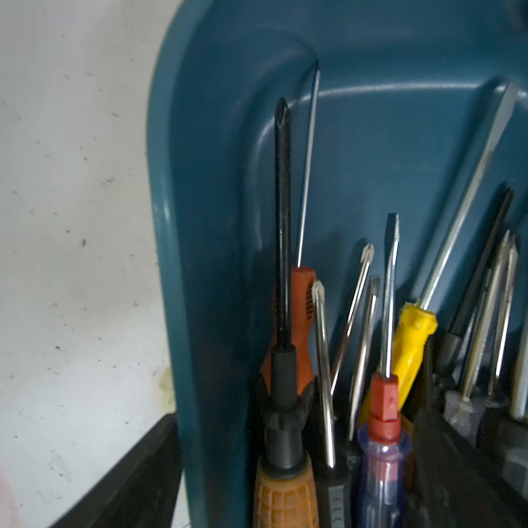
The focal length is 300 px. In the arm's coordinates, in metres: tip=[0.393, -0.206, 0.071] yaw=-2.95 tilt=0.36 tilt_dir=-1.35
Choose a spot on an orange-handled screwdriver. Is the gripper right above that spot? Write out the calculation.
Orange-handled screwdriver: pixel (284, 500)
Spot straight below the gripper: (303, 356)
Offset right in the image ≈ -0.006 m
Offset up in the image ≈ -0.015 m
Image right, in the arm's axes = (cos(yaw), sin(yaw)) = (cos(-2.95), sin(-2.95)) = (-0.982, -0.190)
Image up, in the arm's axes = (-sin(yaw), cos(yaw)) = (0.190, -0.982)
Move = offset right × image right + offset up × image up = -0.006 × (-0.982, -0.190) + (-0.015) × (0.190, -0.982) = (0.003, 0.016) m
New position = tip + move = (0.393, -0.206) + (0.003, 0.016) = (0.396, -0.190) m
Distance to move = √(0.003² + 0.016²) = 0.016 m
Lined up (within 0.02 m)? 0.016 < 0.02, so yes
